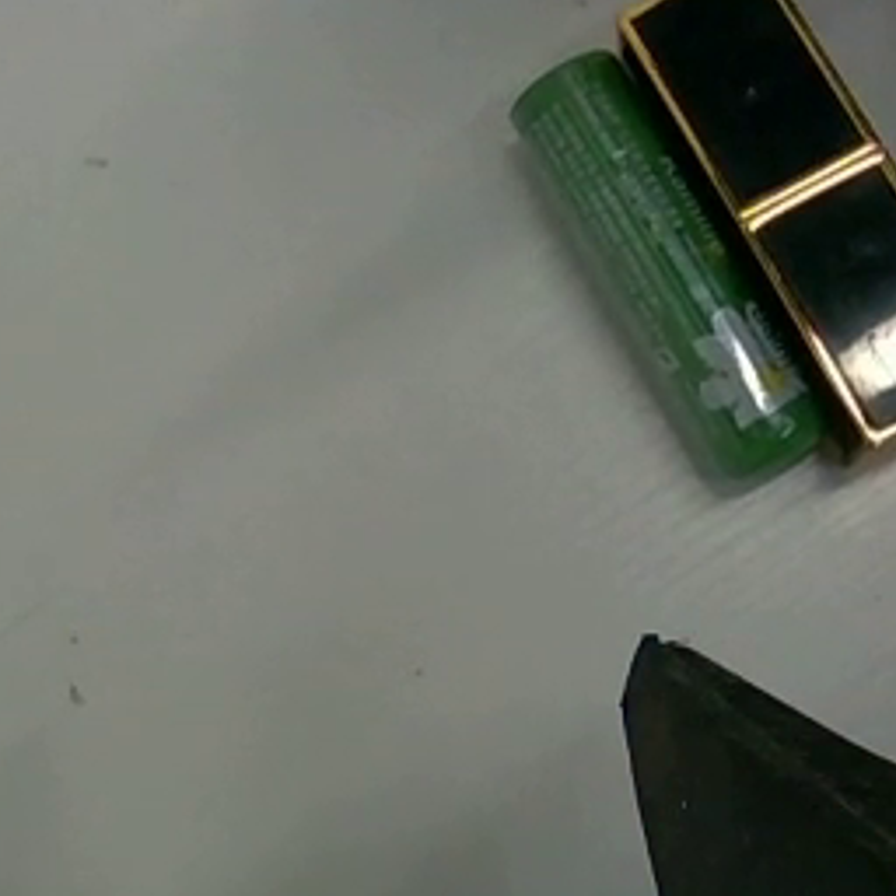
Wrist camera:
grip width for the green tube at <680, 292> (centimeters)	1.8
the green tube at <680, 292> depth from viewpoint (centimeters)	20.0
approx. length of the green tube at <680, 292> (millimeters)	69
